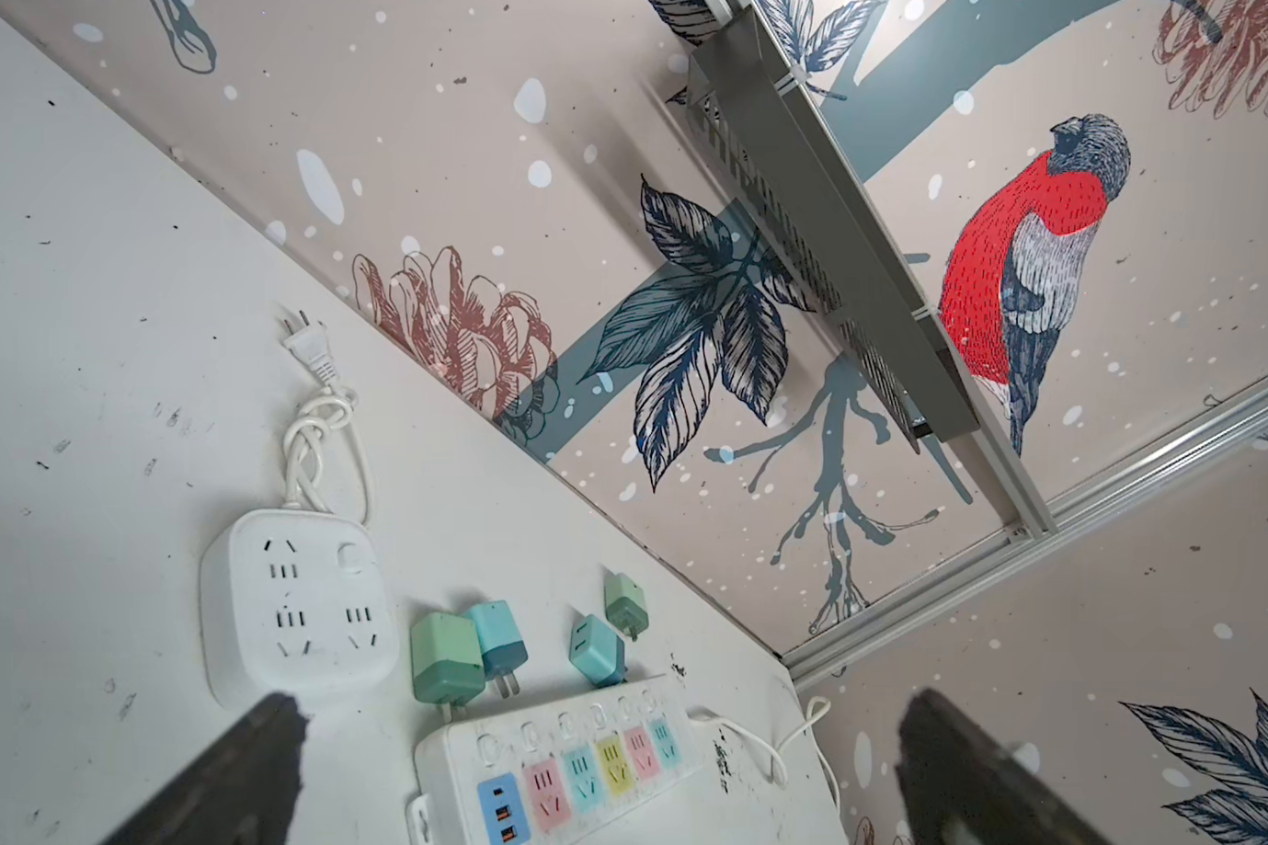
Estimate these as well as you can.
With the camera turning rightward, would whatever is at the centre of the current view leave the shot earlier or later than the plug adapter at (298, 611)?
Later
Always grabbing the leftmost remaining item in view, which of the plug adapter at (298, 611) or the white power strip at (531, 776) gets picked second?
The white power strip
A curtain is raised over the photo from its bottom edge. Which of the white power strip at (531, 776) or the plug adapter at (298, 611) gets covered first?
The white power strip
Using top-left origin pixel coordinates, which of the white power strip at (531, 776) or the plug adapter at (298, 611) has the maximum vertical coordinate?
The white power strip
